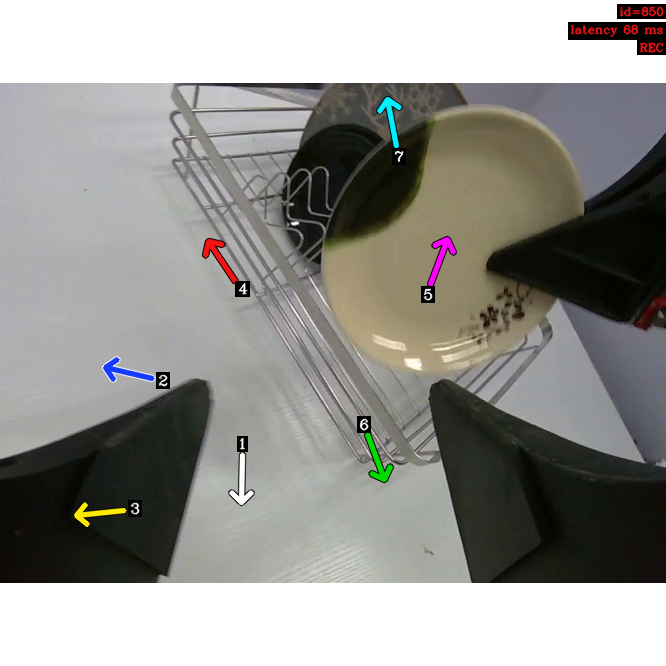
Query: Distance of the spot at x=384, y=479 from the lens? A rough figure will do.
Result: 42 cm
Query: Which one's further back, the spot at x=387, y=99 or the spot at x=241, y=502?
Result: the spot at x=387, y=99
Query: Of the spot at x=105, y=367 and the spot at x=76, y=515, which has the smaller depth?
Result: the spot at x=76, y=515
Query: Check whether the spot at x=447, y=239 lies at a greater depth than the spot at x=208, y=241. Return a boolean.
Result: false
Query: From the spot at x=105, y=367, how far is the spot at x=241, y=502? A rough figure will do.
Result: 15 cm
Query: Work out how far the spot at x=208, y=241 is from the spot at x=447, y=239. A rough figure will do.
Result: 27 cm
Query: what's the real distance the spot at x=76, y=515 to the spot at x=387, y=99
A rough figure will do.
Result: 46 cm
